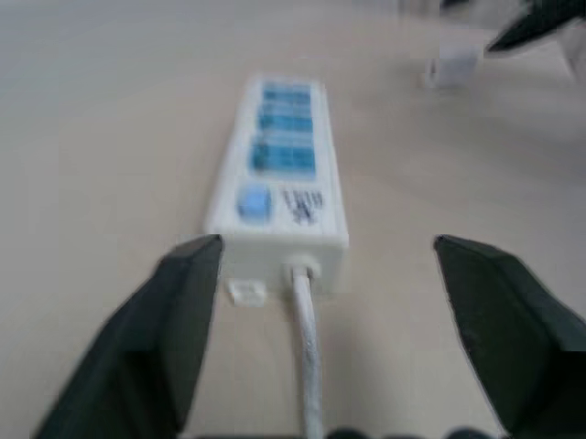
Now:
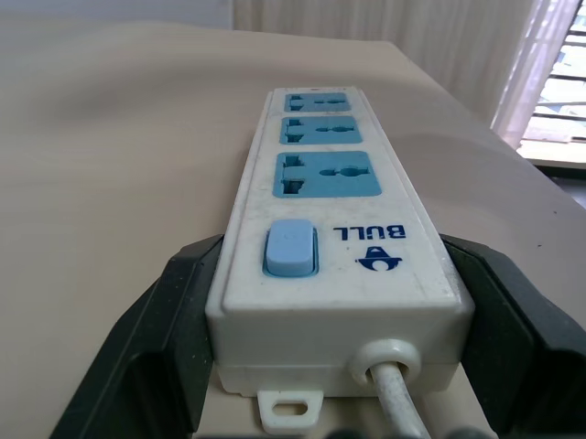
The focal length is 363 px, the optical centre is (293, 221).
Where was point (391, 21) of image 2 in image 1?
out of view
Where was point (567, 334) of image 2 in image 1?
on the gripper
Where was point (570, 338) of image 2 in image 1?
on the gripper
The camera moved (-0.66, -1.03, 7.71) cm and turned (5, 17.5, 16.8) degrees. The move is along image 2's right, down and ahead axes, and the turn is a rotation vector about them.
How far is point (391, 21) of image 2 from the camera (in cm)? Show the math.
In image 1: out of view, so can't triangulate
Depth by eye ≈ 114.9 cm
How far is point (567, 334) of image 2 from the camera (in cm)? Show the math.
In image 1: it moves with the camera, so can't triangulate
Depth by eye ≈ 6.1 cm
